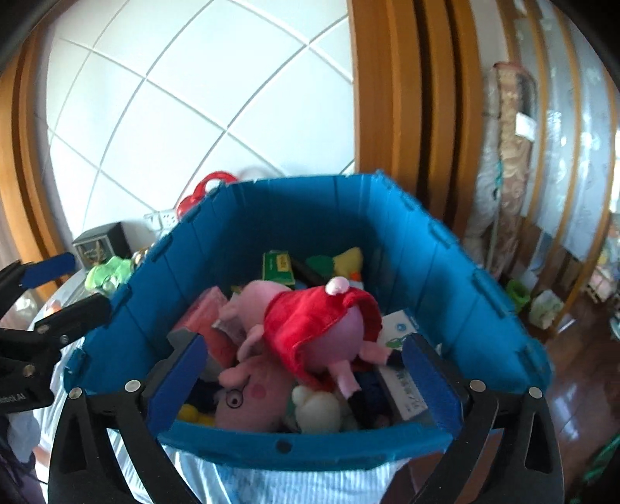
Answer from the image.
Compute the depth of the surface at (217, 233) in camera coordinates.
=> Around 44.4 cm.
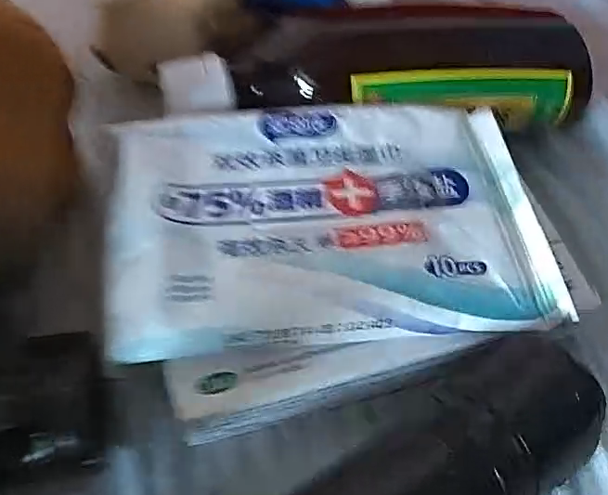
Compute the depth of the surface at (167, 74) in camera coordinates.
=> Around 17.0 cm.
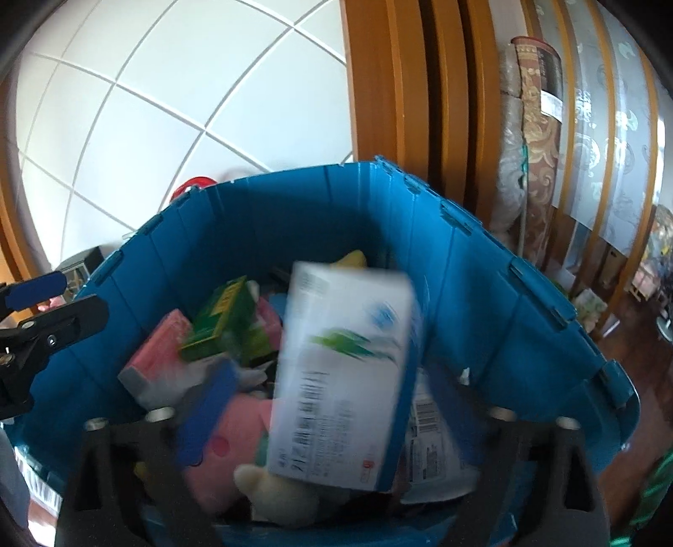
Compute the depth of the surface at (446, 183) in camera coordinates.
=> Around 68.5 cm.
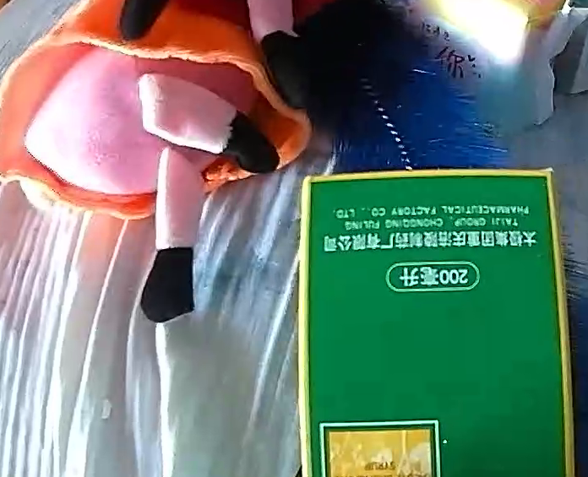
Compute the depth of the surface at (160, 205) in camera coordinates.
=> Around 18.4 cm.
